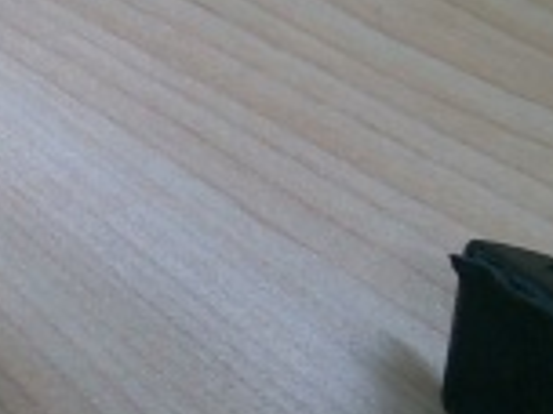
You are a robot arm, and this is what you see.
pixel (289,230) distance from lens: 12 centimeters
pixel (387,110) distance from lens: 14 centimeters
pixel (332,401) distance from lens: 11 centimeters
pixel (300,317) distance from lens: 11 centimeters
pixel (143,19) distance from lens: 14 centimeters
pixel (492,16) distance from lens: 15 centimeters
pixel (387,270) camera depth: 12 centimeters
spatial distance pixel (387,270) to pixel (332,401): 2 centimeters
